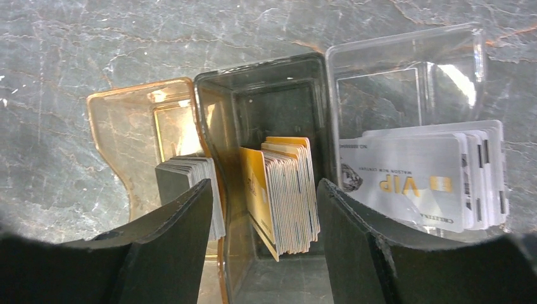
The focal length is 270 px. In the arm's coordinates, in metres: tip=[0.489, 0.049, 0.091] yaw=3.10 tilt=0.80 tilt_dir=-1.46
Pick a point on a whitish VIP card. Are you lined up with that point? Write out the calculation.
Whitish VIP card: at (403, 172)
Going straight down, the gripper lands at: (269, 176)
Error right in the image ≈ 0.086 m
Error up in the image ≈ 0.000 m
Image right, in the arm's axes = (cos(yaw), sin(yaw)) = (cos(3.10), sin(3.10)) = (-0.999, 0.042)
Image up, in the arm's axes = (-sin(yaw), cos(yaw)) = (-0.042, -0.999)
Move = error right * image right + error up * image up = 0.086 * (-0.999, 0.042) + 0.000 * (-0.042, -0.999) = (-0.086, 0.004) m
New position = tip + move = (0.489, 0.049) + (-0.086, 0.004) = (0.403, 0.053) m
Length of the move = sqrt((-0.086)^2 + 0.004^2) = 0.086 m
Lined up (within 0.02 m)? 0.086 >= 0.02, so no
